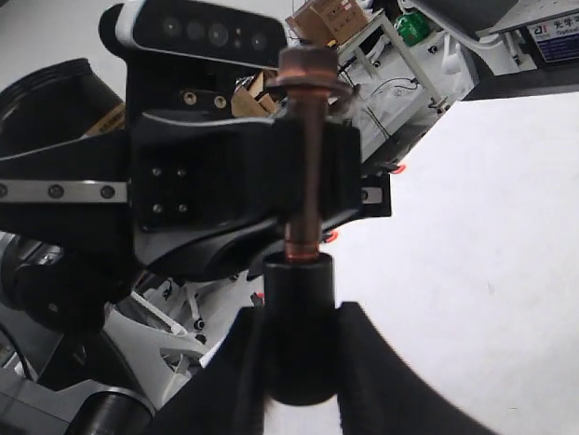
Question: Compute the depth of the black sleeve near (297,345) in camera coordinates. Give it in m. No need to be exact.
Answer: 0.10 metres

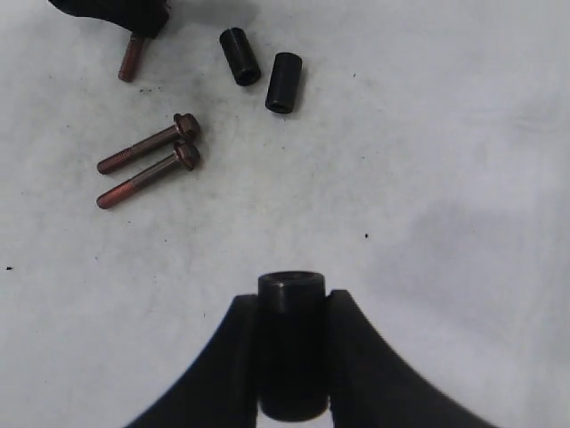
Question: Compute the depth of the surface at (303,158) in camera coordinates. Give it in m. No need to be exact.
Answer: 0.27 metres

